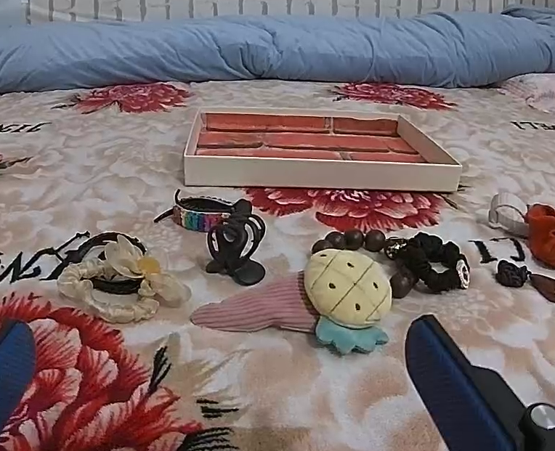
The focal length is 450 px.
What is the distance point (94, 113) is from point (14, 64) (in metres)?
0.394

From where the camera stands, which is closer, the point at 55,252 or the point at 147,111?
the point at 55,252

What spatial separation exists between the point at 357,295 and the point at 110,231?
242mm

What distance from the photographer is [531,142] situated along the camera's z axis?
2.344 feet

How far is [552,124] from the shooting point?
865 mm

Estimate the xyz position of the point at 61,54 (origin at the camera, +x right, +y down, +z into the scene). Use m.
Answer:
(-0.519, -0.416, 0.946)

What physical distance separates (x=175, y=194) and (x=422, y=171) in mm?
283

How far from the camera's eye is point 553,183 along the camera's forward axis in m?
0.552

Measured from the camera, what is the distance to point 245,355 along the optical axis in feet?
0.875

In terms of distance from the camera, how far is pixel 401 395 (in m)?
0.237

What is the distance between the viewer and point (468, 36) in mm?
1081

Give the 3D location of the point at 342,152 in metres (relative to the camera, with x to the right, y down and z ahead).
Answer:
(0.091, -0.100, 0.616)

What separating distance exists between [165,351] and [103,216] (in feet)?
0.672

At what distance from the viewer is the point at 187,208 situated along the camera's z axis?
16.27 inches

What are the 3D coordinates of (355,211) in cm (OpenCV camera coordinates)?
(8.2, -1.4, 46.6)

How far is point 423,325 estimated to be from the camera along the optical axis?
4.39 inches

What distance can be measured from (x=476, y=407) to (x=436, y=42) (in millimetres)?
1196

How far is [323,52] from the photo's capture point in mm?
1047

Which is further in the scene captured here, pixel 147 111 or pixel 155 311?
pixel 147 111

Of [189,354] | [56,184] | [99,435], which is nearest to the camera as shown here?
[99,435]

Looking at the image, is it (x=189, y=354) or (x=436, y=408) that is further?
(x=189, y=354)

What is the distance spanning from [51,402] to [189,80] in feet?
3.081

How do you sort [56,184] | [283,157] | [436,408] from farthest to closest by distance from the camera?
[283,157] → [56,184] → [436,408]
